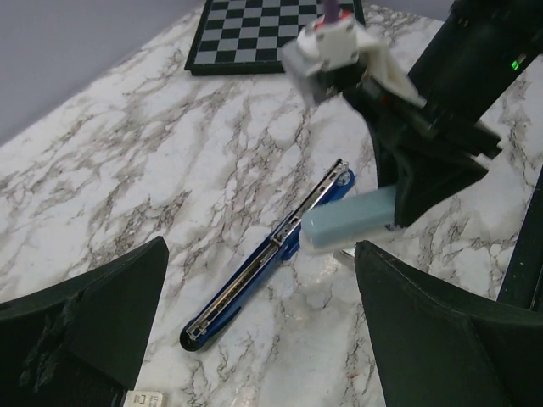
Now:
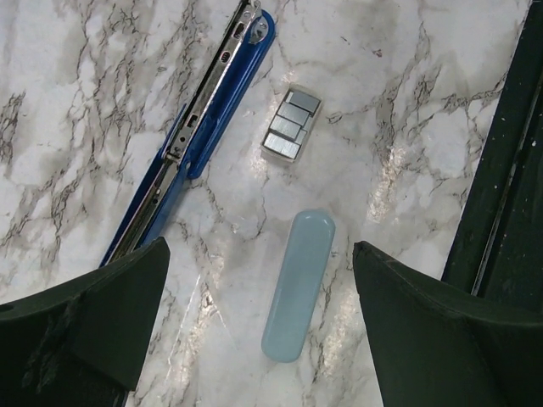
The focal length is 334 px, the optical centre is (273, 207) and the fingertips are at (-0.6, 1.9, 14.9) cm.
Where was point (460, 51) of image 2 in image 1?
[482, 211]
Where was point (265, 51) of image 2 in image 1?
[346, 191]
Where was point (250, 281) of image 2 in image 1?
[312, 341]
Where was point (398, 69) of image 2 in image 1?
[436, 215]
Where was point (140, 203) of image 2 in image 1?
[248, 265]
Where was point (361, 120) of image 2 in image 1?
[408, 243]
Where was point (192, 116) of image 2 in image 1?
[294, 218]
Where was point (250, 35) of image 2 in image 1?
[338, 180]
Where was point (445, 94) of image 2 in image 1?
[471, 236]
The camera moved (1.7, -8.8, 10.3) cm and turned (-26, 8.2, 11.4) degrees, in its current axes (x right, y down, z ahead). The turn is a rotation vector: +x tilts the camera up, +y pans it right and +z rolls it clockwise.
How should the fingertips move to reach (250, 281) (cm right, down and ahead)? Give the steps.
Match in image 1: (312, 341)
Lens distortion: small
Without the rotation = (312, 341) rotated by (26, -8.2, -11.4) degrees = (272, 178)
Disparity in y = 178 - 281 = -103 px
Pixels from centre = 178 - 207 = -29 px
Depth = (focal length * move down - pixels from centre * move ahead) / disparity = (334 * (-8.8) - (-29) * 10.3) / (-103) = (-2939.2 - (-298.7)) / (-103) = -2640.5 / (-103) = 25.6 cm
Right of the camera = (x - centre x) * depth / focal length = (250 - 273) * 25.6 / 334 = -1.8 cm
Down from the camera = (y - centre y) * depth / focal length = (281 - 207) * 25.6 / 334 = 5.7 cm
From the fingertips = (right, down, depth) - fingertips = (-1.8, 5.7, 25.6) - (-0.6, 1.9, 14.9) = (-1.2, 3.8, 10.7) cm
Between the fingers? no
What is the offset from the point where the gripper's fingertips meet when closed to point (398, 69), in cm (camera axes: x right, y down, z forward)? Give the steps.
Match in image 1: (436, 215)
Lens distortion: small
Without the rotation = (436, 215) rotated by (26, -8.2, -11.4) degrees = (378, 28)
Disparity in y = 28 - 69 = -41 px
Pixels from centre = 28 - 207 = -179 px
Depth = (focal length * move down - pixels from centre * move ahead) / disparity = (334 * (-8.8) - (-179) * 10.3) / (-41) = (-2939.2 - (-1843.7)) / (-41) = -1095.5 / (-41) = 26.7 cm
Right of the camera = (x - centre x) * depth / focal length = (398 - 273) * 26.7 / 334 = 10.0 cm
Down from the camera = (y - centre y) * depth / focal length = (69 - 207) * 26.7 / 334 = -11.0 cm
From the fingertips = (right, down, depth) - fingertips = (10.0, -11.0, 26.7) - (-0.6, 1.9, 14.9) = (10.6, -12.9, 11.8) cm
Between the fingers? no
